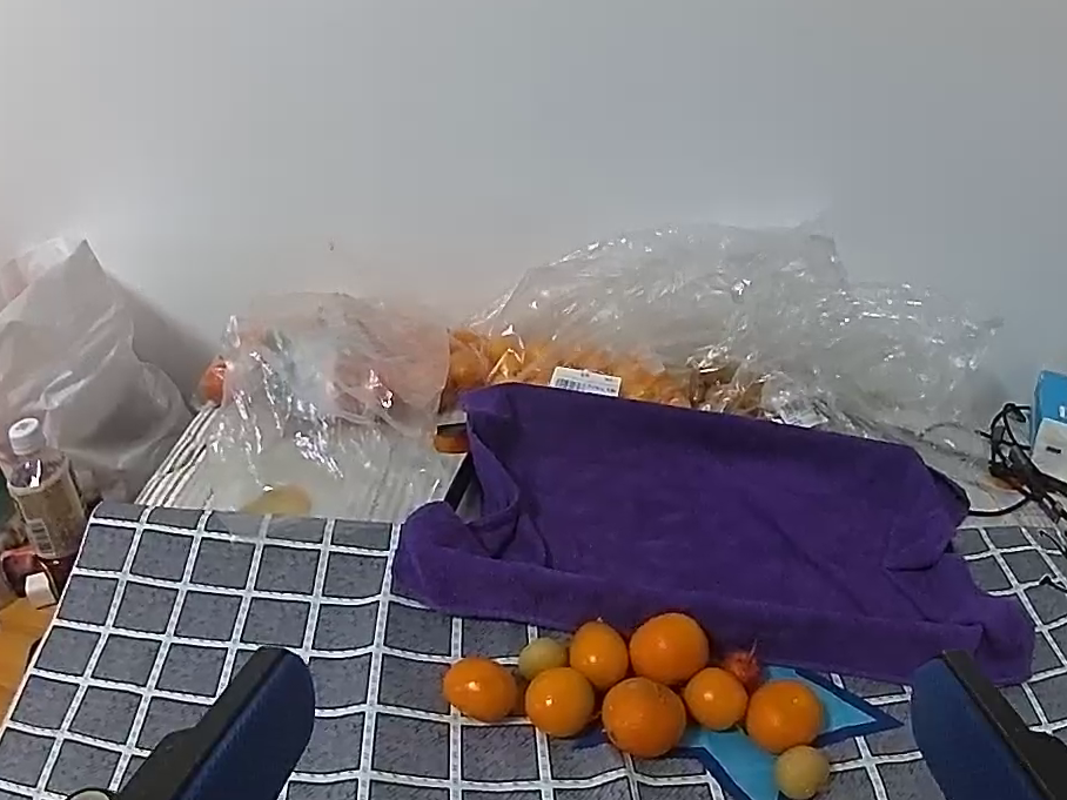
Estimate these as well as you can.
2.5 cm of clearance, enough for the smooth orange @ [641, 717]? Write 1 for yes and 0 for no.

0

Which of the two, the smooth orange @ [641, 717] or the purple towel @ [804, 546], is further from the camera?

The purple towel

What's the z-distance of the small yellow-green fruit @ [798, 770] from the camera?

About 30.7 cm

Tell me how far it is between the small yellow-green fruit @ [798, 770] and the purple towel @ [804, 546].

About 18.7 cm

